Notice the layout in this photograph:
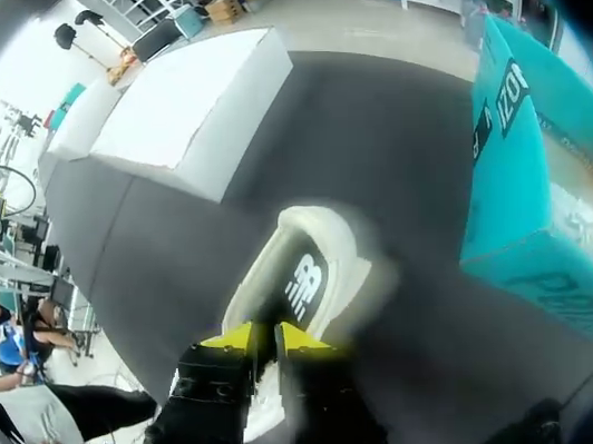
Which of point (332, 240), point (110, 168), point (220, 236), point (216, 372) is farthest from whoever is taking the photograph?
point (110, 168)

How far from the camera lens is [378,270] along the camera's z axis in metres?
0.240

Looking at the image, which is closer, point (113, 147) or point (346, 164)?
point (346, 164)

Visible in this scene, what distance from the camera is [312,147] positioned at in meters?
0.306

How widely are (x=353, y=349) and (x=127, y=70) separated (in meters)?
5.034

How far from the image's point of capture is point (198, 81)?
0.925 feet

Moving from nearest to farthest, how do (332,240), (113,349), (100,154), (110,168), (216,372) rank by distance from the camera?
(216,372), (332,240), (100,154), (110,168), (113,349)

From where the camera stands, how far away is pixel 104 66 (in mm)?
2346

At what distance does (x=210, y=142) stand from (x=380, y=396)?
0.362 m

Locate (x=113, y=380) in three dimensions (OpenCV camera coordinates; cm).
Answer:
(-147.6, 130.0, 115.4)

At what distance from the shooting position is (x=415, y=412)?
17.5 cm

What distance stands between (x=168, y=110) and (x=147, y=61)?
1.340 metres

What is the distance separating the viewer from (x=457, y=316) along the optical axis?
0.198 metres

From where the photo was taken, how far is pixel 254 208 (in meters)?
0.304

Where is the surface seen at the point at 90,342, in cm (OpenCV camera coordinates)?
(-186.7, 109.7, 132.2)

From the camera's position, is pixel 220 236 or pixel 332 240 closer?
pixel 332 240

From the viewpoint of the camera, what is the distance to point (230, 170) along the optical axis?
322 millimetres

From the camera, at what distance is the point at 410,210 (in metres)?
0.247

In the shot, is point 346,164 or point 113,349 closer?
point 346,164

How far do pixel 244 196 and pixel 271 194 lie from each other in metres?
0.039

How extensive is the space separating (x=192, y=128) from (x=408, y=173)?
26.4 centimetres

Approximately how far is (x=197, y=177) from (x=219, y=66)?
0.586ft

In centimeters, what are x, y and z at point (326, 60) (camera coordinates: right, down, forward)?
(6.2, -29.4, 35.4)
